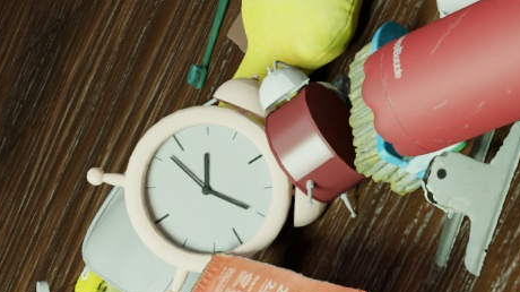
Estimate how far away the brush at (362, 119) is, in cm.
73.0
